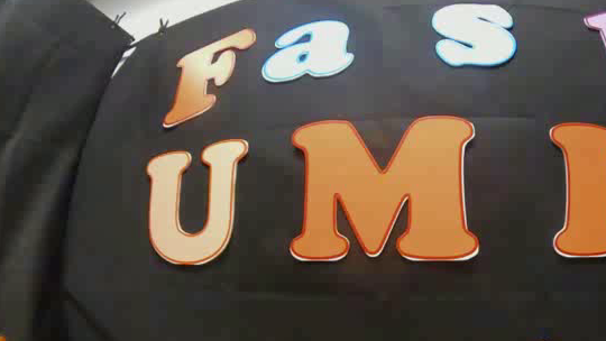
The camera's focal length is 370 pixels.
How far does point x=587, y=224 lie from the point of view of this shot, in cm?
Approximately 54.4 centimeters

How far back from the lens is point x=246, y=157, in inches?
Approximately 32.3 inches

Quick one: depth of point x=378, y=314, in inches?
Approximately 24.9 inches

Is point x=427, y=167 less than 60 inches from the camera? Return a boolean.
True

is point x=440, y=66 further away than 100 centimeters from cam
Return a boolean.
False

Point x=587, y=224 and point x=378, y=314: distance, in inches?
Approximately 18.1 inches

